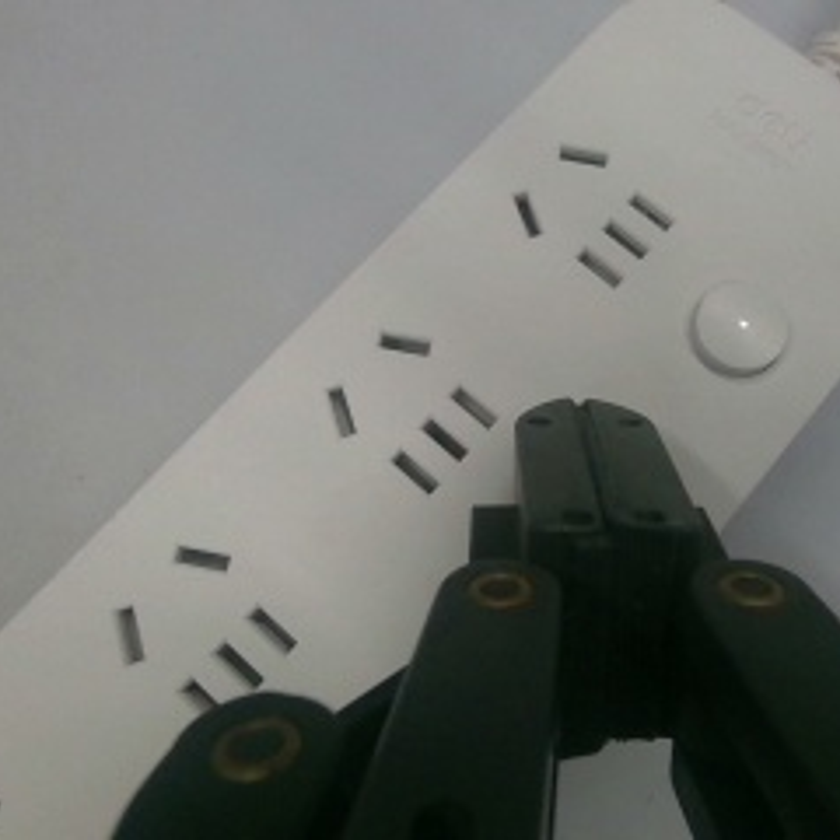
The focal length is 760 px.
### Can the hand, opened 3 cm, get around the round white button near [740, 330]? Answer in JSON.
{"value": true}

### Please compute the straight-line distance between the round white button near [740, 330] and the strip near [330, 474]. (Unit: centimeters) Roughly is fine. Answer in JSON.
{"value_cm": 6}

